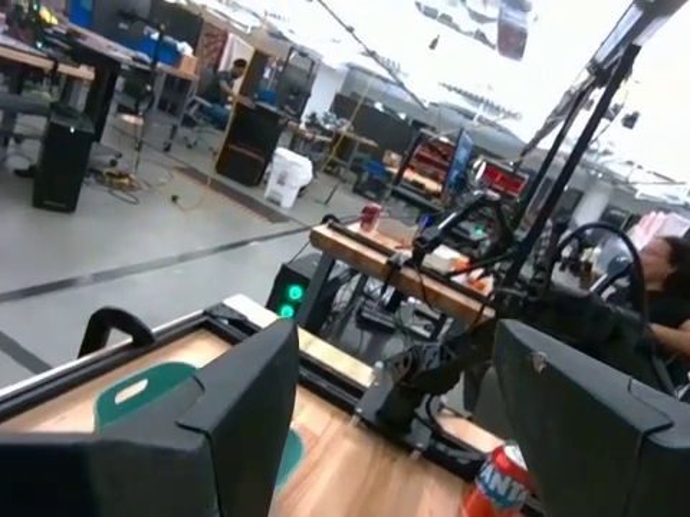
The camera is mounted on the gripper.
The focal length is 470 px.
Between the spot at [638, 447] and the spot at [613, 152], what's the distance in m? -> 5.65m
How far does the camera sit from the spot at [61, 295] in m? -> 2.32m
What's the distance from my viewpoint to the spot at [86, 210] in m? -> 3.41m
